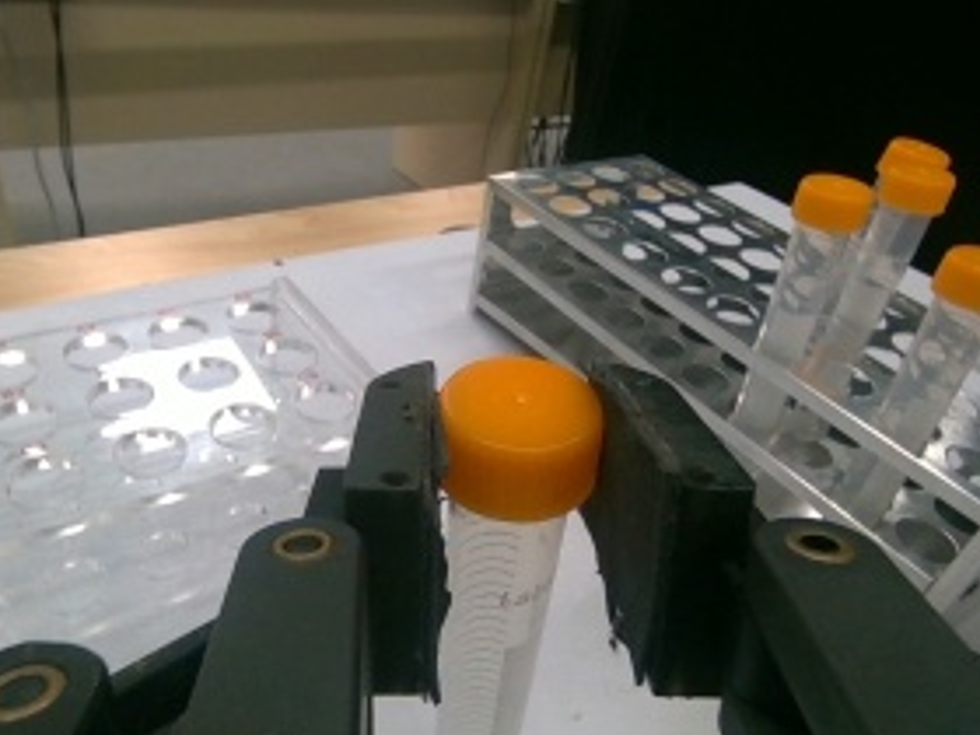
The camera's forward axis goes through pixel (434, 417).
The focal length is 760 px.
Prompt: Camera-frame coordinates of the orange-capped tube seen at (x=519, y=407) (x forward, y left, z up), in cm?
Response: (9.9, -1.1, 0.1)

